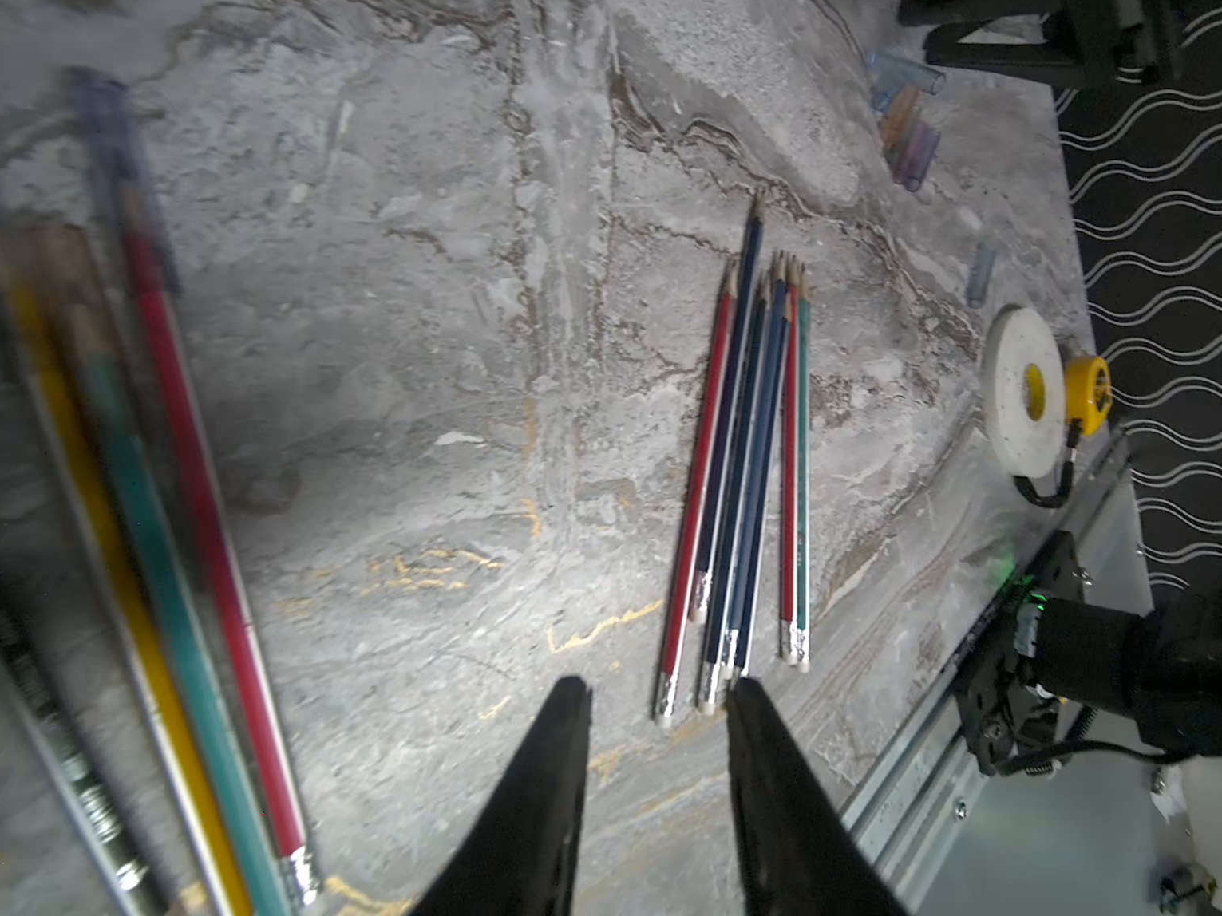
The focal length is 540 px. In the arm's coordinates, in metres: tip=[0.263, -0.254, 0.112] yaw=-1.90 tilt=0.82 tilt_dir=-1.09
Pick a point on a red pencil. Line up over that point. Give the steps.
Red pencil: at (730, 272)
Spot straight below the gripper: (481, 600)
Gap right in the image ≈ 0.107 m
Gap up in the image ≈ 0.122 m
Image right, in the arm's axes = (cos(yaw), sin(yaw)) = (cos(-1.90), sin(-1.90)) = (-0.323, -0.946)
Image up, in the arm's axes = (-sin(yaw), cos(yaw)) = (0.946, -0.323)
Move = gap right * image right + gap up * image up = 0.107 * (-0.323, -0.946) + 0.122 * (0.946, -0.323) = (0.081, -0.141) m
Target = tip + move = (0.263, -0.254) + (0.081, -0.141) = (0.344, -0.395) m
Length of the move = sqrt(0.081^2 + (-0.141)^2) = 0.163 m
Lined up before the move (within 0.02 m)? 0.163 >= 0.02, so no
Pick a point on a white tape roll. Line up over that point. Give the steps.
White tape roll: at (1022, 365)
Spot straight below the gripper: (481, 600)
Gap right in the image ≈ 0.395 m
Gap up in the image ≈ 0.110 m
Image right, in the arm's axes = (cos(yaw), sin(yaw)) = (cos(-1.90), sin(-1.90)) = (-0.323, -0.946)
Image up, in the arm's axes = (-sin(yaw), cos(yaw)) = (0.946, -0.323)
Move = gap right * image right + gap up * image up = 0.395 * (-0.323, -0.946) + 0.110 * (0.946, -0.323) = (-0.024, -0.409) m
Target = tip + move = (0.263, -0.254) + (-0.024, -0.409) = (0.239, -0.663) m
Length of the move = sqrt((-0.024)^2 + (-0.409)^2) = 0.410 m
Lined up before the move (within 0.02 m)? 0.410 >= 0.02, so no
